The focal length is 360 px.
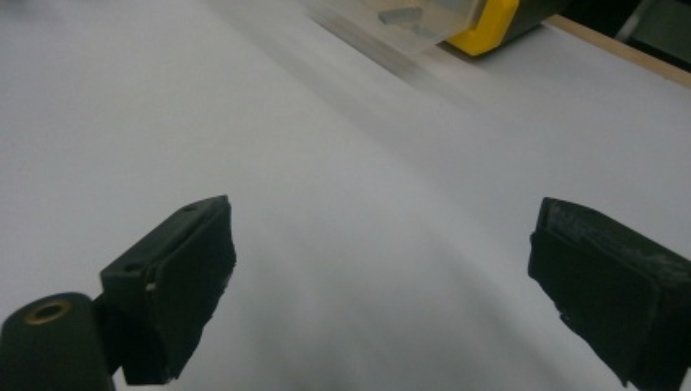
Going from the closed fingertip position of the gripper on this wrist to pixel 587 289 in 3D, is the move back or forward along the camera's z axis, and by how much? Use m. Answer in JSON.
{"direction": "back", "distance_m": 0.039}

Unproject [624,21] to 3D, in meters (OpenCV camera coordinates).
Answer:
(1.031, -0.637, 1.295)

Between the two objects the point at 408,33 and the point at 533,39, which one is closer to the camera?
the point at 408,33

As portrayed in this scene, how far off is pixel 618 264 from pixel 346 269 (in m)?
0.11

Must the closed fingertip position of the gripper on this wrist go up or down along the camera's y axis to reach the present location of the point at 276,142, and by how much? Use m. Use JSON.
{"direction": "up", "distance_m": 0.037}

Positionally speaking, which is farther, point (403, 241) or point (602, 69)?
point (602, 69)

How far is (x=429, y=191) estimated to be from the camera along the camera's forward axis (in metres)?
0.19

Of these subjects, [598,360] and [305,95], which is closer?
[598,360]

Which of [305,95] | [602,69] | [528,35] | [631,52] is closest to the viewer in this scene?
[305,95]

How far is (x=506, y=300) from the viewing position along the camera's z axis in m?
0.16

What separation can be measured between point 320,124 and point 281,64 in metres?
0.07

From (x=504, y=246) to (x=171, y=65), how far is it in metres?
0.23

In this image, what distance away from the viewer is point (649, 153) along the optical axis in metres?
0.24

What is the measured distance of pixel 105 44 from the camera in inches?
9.65

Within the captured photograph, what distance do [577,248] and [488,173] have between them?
14.0 centimetres

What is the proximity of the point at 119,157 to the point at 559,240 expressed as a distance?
198 millimetres

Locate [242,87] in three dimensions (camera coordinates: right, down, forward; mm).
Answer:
(-68, -71, 233)

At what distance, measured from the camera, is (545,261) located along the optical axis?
0.09 metres

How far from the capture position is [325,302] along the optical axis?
14.8cm

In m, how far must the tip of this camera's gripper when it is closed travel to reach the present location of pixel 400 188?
0.09

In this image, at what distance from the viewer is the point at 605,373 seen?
0.468 feet

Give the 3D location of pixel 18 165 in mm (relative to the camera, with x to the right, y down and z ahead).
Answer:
(-160, -15, 173)

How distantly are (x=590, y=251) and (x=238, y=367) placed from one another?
0.385 feet

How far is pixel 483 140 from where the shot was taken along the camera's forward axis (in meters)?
0.23

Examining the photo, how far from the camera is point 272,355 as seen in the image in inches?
5.21

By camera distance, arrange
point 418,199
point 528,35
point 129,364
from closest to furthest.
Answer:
point 129,364 < point 418,199 < point 528,35

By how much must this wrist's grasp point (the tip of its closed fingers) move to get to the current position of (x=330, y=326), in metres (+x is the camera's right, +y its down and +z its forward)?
(-0.015, 0.046, 0.029)
